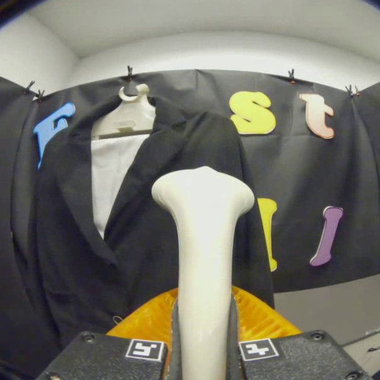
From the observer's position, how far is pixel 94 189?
315 millimetres

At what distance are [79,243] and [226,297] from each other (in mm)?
266

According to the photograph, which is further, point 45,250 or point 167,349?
point 45,250

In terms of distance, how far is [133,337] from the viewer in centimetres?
6.6

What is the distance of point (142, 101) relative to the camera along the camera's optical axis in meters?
0.378

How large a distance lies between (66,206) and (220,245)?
11.12 inches

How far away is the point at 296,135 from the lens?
0.759 metres

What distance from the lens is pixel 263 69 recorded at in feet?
2.805

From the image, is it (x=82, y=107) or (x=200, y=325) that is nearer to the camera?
(x=200, y=325)

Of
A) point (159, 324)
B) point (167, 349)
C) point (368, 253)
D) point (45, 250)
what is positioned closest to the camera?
point (167, 349)

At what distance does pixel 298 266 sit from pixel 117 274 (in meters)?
0.731

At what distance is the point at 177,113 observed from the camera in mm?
354

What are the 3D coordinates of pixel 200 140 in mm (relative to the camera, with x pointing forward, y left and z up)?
(340, -18, 98)

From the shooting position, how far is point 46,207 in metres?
0.301

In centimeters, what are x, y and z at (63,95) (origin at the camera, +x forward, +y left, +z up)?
(80.1, 68.4, 59.1)

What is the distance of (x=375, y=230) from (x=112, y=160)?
1108mm

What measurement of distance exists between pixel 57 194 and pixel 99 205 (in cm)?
8.9

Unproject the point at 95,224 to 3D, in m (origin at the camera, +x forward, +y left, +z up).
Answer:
(0.283, 0.146, -0.058)

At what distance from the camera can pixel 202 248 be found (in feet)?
0.393

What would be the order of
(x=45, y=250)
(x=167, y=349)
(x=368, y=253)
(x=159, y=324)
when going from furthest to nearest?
(x=368, y=253), (x=45, y=250), (x=159, y=324), (x=167, y=349)

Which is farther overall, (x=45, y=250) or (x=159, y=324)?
(x=45, y=250)

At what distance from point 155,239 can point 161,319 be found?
0.205m

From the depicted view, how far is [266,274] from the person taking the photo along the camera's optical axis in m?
0.301
